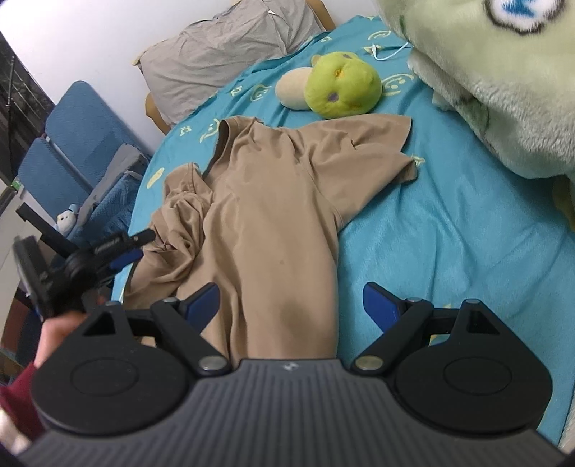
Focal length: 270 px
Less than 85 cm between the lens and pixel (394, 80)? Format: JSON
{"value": true}
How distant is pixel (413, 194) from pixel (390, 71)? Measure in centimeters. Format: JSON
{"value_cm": 29.8}
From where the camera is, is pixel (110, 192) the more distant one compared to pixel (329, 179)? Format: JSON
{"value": true}
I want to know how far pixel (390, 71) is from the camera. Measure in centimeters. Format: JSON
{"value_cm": 39.2}
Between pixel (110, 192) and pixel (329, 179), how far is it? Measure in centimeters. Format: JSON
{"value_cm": 82.8}
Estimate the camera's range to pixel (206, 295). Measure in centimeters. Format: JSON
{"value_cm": 11.1}
